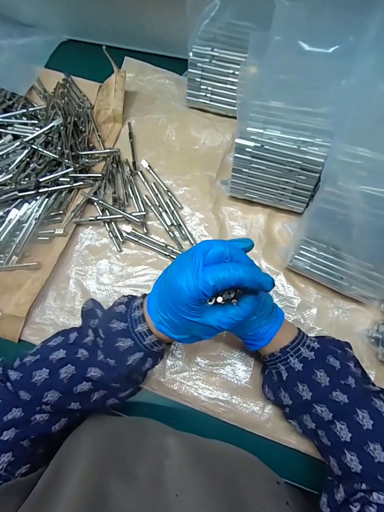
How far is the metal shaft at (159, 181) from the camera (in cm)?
39.8
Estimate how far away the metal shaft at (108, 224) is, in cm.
37.8
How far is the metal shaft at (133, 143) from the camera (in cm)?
42.6
